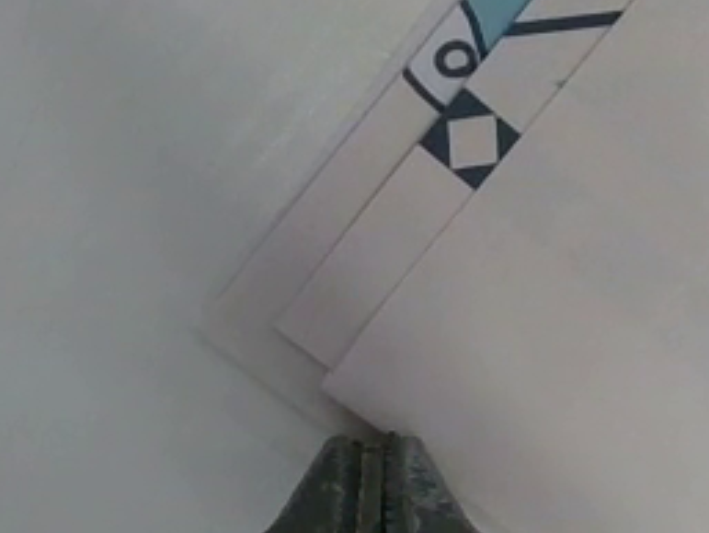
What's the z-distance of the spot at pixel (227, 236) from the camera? 0.14 meters.
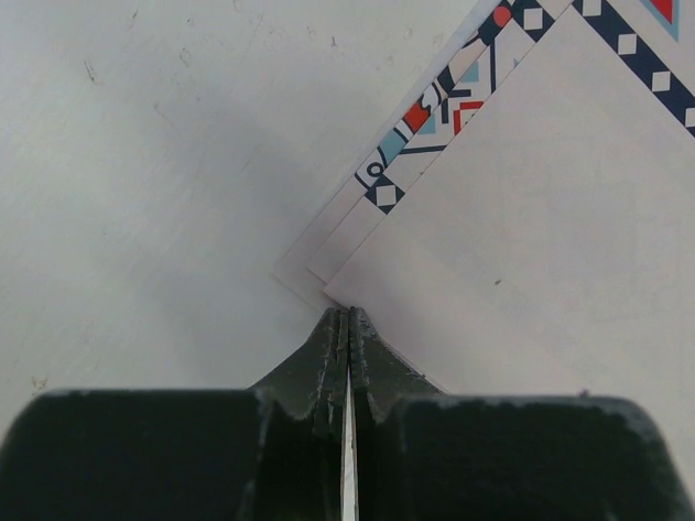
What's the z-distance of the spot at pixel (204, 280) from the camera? 0.15 meters.
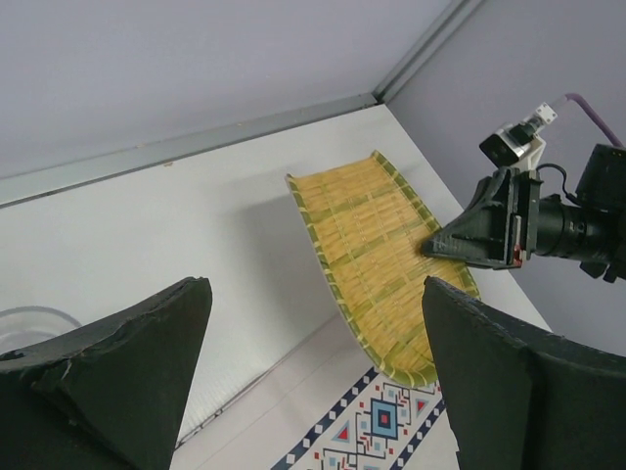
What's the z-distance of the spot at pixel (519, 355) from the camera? 0.08 meters.
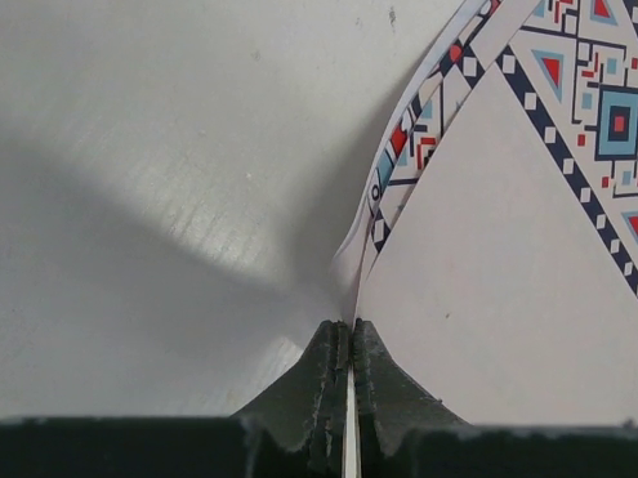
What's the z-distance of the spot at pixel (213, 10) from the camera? 0.14 meters.
